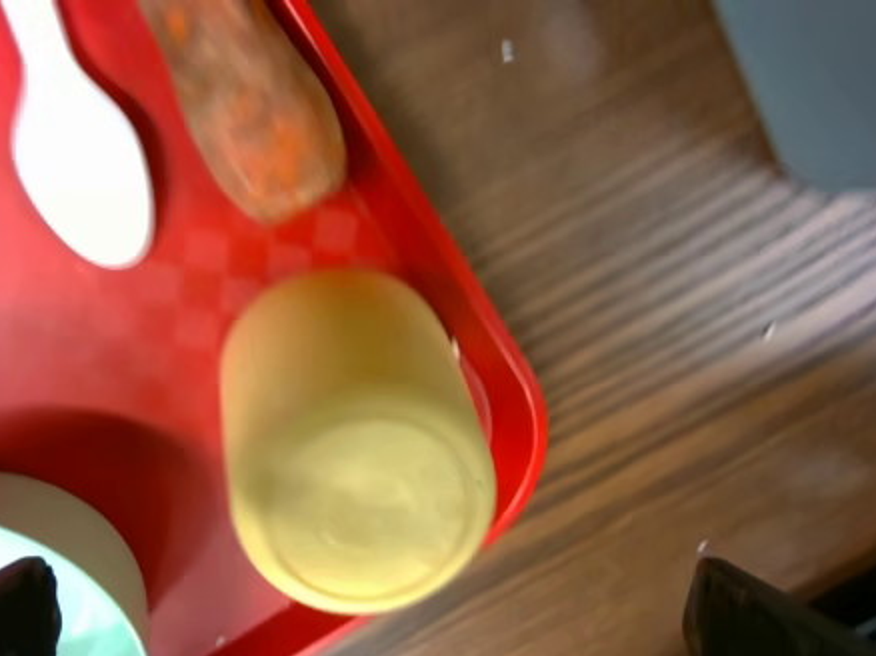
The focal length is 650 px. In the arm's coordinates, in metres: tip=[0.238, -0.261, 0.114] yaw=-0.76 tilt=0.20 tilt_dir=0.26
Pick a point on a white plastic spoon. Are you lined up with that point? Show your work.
White plastic spoon: pixel (77, 143)
Where the gripper would land: (353, 474)
Error right in the image ≈ -0.070 m
Error up in the image ≈ 0.065 m
Image right, in the arm's axes = (cos(yaw), sin(yaw)) = (cos(-0.76), sin(-0.76)) = (0.725, -0.689)
Image up, in the arm's axes = (-sin(yaw), cos(yaw)) = (0.689, 0.725)
Move = error right × image right + error up × image up = -0.070 × (0.725, -0.689) + 0.065 × (0.689, 0.725) = (-0.006, 0.095) m
Target = tip + move = (0.238, -0.261) + (-0.006, 0.095) = (0.232, -0.166) m
Distance to move = √((-0.006)² + 0.095²) = 0.095 m
Lined up (within 0.02 m)? 0.095 ≥ 0.02, so no
